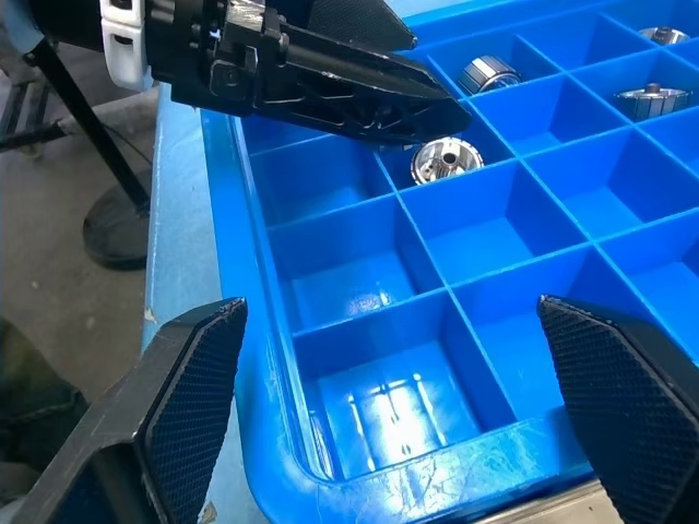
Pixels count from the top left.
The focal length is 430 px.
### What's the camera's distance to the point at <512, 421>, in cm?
I'd estimate 11.8cm.

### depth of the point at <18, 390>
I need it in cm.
Around 65.5cm.

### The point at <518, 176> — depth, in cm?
Around 18.4cm.

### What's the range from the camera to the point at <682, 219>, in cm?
I'd say 15.4cm.

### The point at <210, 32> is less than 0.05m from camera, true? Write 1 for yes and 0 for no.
0

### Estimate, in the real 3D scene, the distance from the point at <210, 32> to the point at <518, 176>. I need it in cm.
The distance is about 13.1cm.

